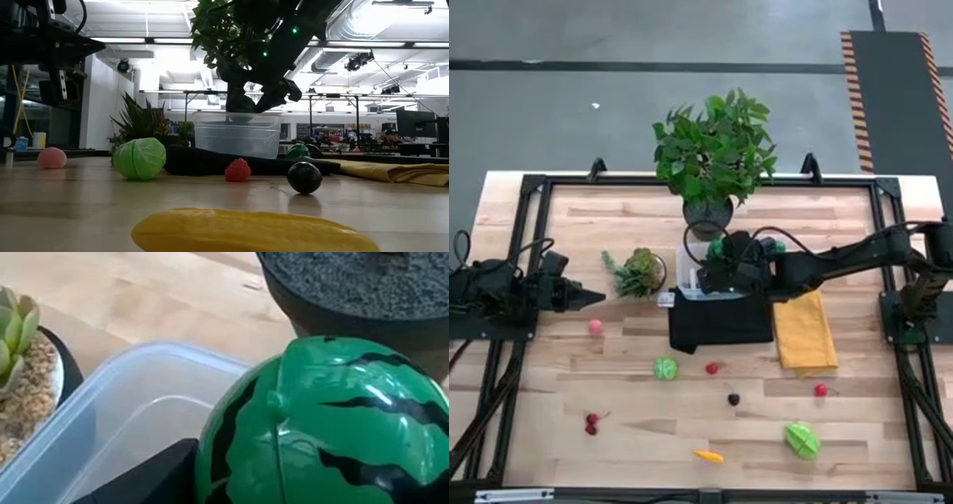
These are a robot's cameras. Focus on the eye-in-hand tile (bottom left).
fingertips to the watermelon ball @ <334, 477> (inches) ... 1.3
